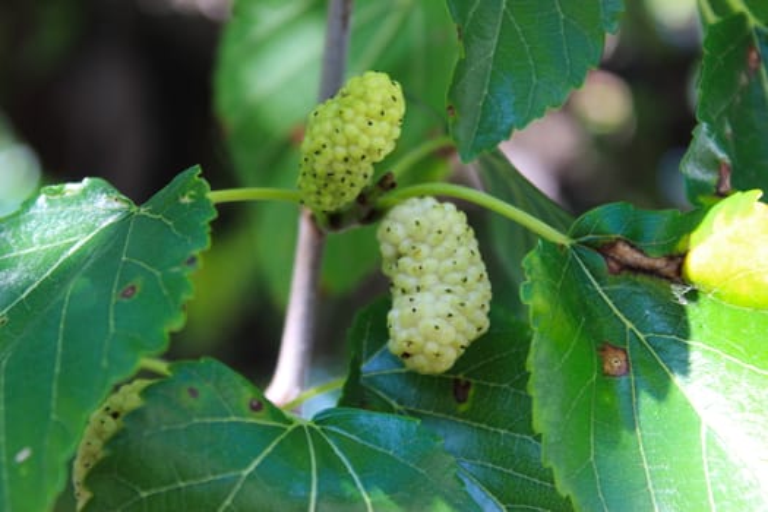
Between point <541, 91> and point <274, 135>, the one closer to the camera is point <541, 91>.
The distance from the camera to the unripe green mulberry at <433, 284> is 22.3 cm.
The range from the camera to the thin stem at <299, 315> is 25.3 cm.
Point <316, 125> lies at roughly 22.5 cm from the camera.
